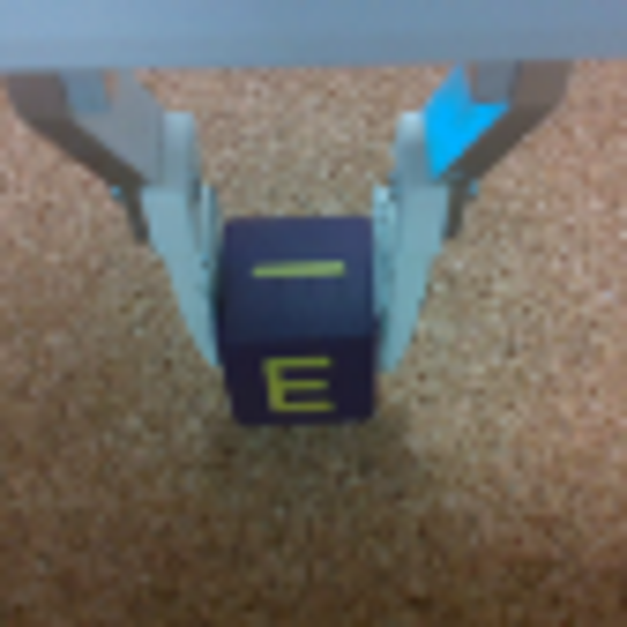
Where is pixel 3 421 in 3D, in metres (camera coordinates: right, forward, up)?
(-0.087, 0.217, -0.029)

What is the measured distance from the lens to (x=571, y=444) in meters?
0.21

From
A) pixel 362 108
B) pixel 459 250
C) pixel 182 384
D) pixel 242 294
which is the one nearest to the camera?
pixel 242 294

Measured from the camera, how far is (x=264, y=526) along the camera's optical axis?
0.20m

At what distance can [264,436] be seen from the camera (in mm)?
213

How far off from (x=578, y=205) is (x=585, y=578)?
12.0 centimetres

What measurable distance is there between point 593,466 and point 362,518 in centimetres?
6.2

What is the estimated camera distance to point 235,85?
0.961ft

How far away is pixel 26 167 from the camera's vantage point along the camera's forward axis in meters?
0.27

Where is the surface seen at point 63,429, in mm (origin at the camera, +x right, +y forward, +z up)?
(-70, 215, -31)

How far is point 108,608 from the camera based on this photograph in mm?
190

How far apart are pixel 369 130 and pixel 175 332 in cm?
10.4

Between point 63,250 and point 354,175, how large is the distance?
0.10 m

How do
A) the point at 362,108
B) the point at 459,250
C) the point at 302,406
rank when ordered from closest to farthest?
the point at 302,406
the point at 459,250
the point at 362,108

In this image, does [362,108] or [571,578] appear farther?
[362,108]

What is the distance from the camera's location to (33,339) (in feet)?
0.76

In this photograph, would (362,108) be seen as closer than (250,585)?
No

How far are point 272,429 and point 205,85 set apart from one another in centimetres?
14.4

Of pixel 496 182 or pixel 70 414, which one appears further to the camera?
pixel 496 182

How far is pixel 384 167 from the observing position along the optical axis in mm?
268

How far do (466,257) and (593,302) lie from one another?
0.04 metres

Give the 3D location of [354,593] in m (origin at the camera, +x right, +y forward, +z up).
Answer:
(0.008, 0.190, -0.067)

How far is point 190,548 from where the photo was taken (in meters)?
0.20
